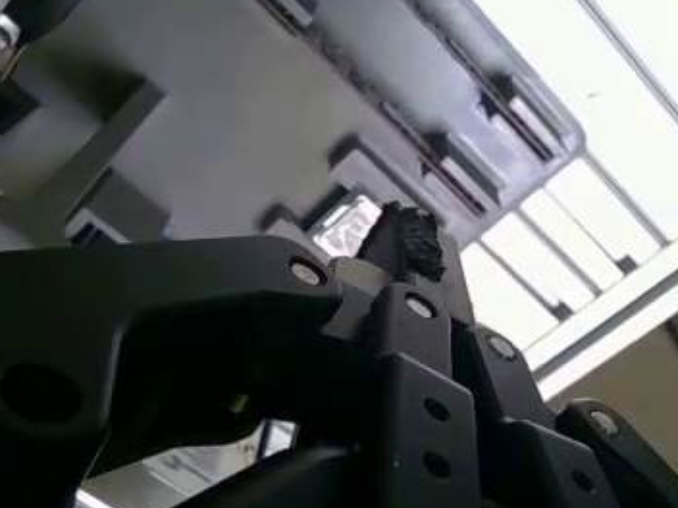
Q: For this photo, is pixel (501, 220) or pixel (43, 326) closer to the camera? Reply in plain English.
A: That would be pixel (43, 326).
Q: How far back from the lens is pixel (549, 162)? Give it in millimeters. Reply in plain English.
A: Estimated at 326 mm.
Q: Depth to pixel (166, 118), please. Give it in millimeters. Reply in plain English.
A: Maybe 330 mm.
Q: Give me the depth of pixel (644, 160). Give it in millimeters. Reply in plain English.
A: It's roughly 337 mm from the lens.
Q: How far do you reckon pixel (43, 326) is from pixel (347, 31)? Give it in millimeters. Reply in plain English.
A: I get 251 mm.
